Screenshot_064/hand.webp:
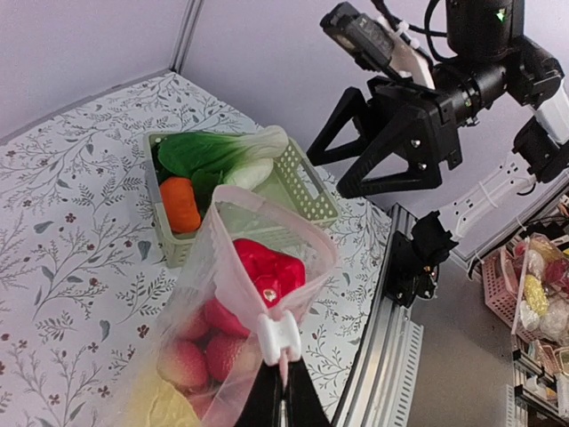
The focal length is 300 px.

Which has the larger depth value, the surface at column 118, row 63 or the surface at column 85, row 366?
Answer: The surface at column 118, row 63
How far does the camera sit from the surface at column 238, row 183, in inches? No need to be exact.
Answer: 20 inches
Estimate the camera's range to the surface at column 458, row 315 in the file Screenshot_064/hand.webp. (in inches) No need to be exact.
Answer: 23 inches
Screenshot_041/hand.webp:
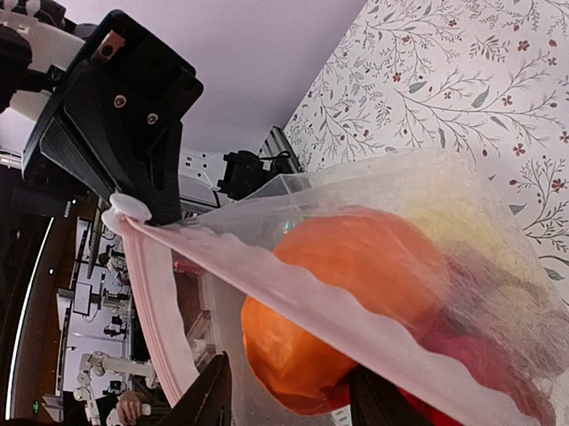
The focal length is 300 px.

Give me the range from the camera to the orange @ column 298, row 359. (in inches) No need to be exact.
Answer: 3 inches
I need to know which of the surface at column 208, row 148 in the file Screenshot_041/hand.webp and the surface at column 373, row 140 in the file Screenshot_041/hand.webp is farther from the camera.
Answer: The surface at column 208, row 148 in the file Screenshot_041/hand.webp
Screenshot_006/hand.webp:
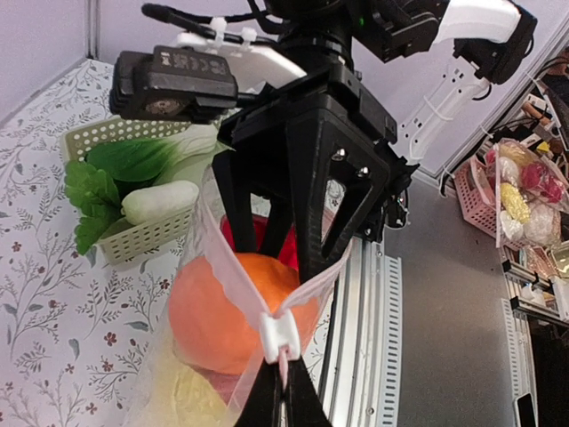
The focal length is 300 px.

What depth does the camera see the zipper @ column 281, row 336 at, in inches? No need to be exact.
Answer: 3 inches
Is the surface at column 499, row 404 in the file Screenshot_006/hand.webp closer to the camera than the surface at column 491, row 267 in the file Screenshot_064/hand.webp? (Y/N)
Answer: Y
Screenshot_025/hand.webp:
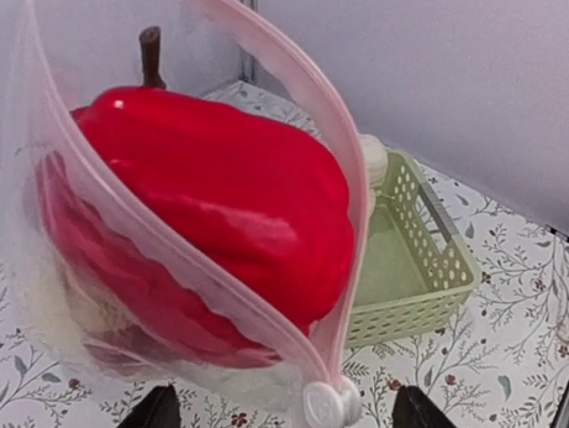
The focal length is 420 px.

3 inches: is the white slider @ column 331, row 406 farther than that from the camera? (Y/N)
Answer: Y
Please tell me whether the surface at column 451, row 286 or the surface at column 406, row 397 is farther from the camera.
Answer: The surface at column 451, row 286
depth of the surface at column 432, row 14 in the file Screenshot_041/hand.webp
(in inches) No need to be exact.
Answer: 15 inches
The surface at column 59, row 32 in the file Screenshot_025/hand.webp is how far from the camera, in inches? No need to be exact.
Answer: 20 inches
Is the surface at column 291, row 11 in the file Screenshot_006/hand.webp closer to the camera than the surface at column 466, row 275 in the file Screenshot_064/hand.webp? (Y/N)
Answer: Y
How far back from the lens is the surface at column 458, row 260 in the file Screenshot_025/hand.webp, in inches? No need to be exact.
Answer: 15 inches
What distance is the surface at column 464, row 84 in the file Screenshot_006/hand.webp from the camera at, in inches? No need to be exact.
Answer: 14 inches
